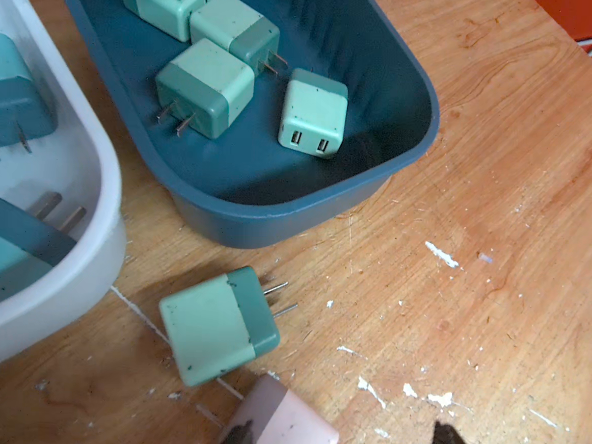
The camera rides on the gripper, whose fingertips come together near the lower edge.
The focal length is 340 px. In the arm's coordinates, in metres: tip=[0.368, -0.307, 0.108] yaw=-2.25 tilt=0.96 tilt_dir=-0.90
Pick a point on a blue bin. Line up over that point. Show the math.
Blue bin: pixel (252, 191)
Going straight down, the gripper lands at: (296, 436)
Offset right in the picture ≈ -0.030 m
Offset up in the picture ≈ 0.126 m
Picture right, in the arm's axes = (cos(yaw), sin(yaw)) = (cos(-2.25), sin(-2.25)) = (-0.628, -0.778)
Picture up, in the arm's axes = (-sin(yaw), cos(yaw)) = (0.778, -0.628)
Move = offset right × picture right + offset up × picture up = -0.030 × (-0.628, -0.778) + 0.126 × (0.778, -0.628) = (0.117, -0.056) m
Goal = tip + move = (0.368, -0.307) + (0.117, -0.056) = (0.485, -0.363) m
Length of the move = √(0.117² + (-0.056)²) = 0.130 m
Lined up before moving (within 0.02 m)? 0.130 ≥ 0.02, so no
